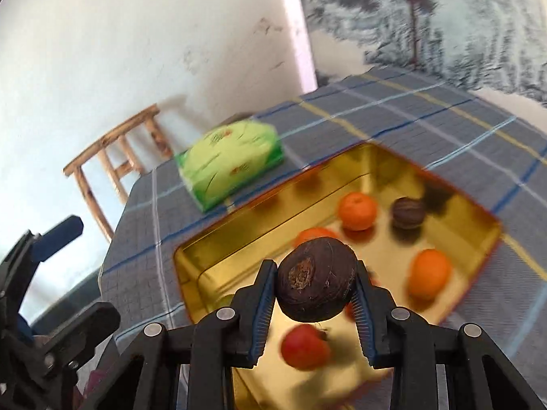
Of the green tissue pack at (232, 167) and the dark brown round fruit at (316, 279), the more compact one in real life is the dark brown round fruit.
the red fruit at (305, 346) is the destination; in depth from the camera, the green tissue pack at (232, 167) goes closer
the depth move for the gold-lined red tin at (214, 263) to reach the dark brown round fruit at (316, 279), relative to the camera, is closer
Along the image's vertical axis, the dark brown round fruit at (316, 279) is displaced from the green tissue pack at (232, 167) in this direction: down.
